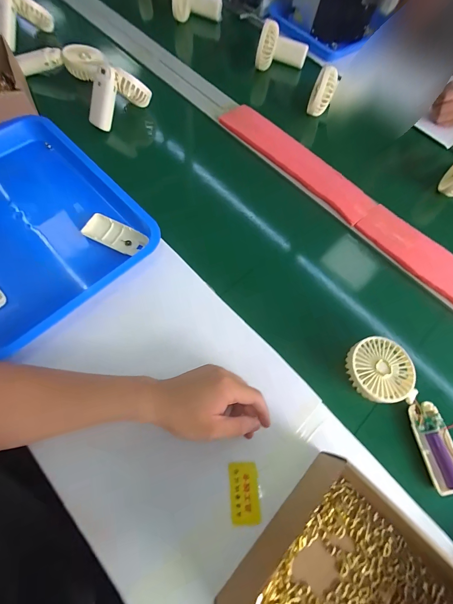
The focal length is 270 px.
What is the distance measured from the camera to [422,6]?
73.8cm

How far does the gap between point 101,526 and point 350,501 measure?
304mm

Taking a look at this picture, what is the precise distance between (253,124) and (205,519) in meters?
0.698

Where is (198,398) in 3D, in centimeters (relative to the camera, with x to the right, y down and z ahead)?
(-3.1, 10.7, 29.8)

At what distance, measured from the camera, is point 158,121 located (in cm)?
70.9

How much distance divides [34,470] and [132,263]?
0.286 m

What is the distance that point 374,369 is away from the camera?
379 mm

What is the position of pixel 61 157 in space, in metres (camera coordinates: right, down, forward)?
(-0.310, -0.273, 0.510)

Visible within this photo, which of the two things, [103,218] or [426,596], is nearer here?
[426,596]

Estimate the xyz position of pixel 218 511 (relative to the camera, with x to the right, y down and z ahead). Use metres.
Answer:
(-0.011, 0.266, 0.343)

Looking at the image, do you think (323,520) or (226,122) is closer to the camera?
(323,520)

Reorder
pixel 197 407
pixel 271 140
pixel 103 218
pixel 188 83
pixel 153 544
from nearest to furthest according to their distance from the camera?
pixel 197 407
pixel 153 544
pixel 103 218
pixel 271 140
pixel 188 83

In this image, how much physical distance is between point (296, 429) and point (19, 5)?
3.557 feet

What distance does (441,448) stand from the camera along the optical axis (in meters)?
0.360

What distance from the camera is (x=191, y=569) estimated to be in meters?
0.312

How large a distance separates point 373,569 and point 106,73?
83.4cm

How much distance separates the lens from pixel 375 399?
36.5 centimetres

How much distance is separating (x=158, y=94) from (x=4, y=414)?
2.193 ft

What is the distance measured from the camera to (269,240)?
1410 millimetres

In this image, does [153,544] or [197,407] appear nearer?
[197,407]

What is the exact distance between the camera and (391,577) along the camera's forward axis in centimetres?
30.3

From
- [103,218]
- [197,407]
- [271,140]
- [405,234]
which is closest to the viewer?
[197,407]

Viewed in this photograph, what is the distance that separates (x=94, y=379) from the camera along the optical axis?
32.5 centimetres
